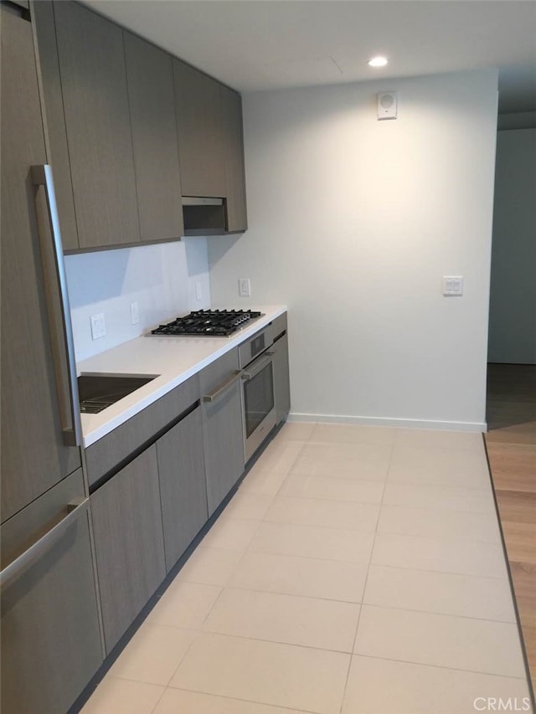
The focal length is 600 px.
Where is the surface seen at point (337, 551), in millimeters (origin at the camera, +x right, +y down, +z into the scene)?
(329, 915, 2832)

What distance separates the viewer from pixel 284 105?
13.3 ft

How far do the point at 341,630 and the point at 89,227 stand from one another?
1.83 m

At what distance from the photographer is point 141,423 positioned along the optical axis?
2.23m

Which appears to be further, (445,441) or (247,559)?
(445,441)

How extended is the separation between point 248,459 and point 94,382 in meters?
1.25

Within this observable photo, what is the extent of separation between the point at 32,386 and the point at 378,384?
3067 millimetres

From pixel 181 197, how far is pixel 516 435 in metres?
2.72

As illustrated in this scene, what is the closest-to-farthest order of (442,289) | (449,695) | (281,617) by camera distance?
(449,695) < (281,617) < (442,289)

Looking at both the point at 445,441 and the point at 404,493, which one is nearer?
the point at 404,493

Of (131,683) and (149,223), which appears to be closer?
(131,683)

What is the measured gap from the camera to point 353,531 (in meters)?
2.99

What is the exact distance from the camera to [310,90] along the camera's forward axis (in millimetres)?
3973

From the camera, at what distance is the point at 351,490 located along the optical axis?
3424 millimetres

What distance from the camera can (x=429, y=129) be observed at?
3.84 m

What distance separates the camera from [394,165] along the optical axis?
12.9ft

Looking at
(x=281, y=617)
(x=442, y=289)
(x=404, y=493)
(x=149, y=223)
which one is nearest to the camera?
(x=281, y=617)

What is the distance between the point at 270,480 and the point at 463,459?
1.22m

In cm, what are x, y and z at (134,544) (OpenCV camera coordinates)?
(-49, 69, 222)

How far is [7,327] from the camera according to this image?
59.9 inches

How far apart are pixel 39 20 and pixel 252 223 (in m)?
2.38

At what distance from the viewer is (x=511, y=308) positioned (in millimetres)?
5867

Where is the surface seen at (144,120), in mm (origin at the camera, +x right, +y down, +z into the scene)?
(-563, -1080, 2740)
